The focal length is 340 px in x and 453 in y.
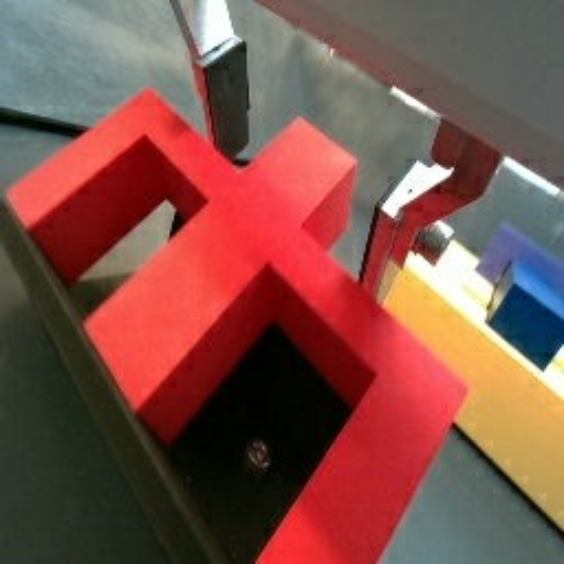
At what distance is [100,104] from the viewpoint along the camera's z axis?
0.926ft

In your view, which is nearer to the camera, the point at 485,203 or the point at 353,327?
the point at 353,327

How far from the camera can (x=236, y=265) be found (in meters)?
0.113

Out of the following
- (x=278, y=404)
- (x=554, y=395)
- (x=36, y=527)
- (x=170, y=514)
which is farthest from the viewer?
(x=554, y=395)

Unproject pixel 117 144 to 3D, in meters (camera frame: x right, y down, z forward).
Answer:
(-0.065, -0.042, 0.140)

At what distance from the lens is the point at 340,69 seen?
57.9cm

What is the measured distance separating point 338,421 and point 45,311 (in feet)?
0.345

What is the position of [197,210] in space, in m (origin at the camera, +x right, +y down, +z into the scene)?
(-0.032, -0.022, 0.139)

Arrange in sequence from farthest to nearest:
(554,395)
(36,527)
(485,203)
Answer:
(485,203), (554,395), (36,527)

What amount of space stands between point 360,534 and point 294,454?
0.066m

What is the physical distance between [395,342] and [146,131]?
11.6 cm

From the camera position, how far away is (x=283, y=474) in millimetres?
134

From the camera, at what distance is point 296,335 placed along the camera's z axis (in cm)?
12.3

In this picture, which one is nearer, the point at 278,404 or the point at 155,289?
the point at 155,289

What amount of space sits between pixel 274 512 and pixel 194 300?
6.4 centimetres

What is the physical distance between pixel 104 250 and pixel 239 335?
3.02 inches

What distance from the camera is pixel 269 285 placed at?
119 millimetres

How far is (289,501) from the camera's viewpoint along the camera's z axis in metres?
0.127

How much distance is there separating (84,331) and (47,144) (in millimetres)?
196

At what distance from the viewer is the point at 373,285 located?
12.4 cm

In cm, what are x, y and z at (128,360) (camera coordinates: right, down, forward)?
(-4.3, 1.7, 10.0)

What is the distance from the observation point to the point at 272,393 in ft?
0.503
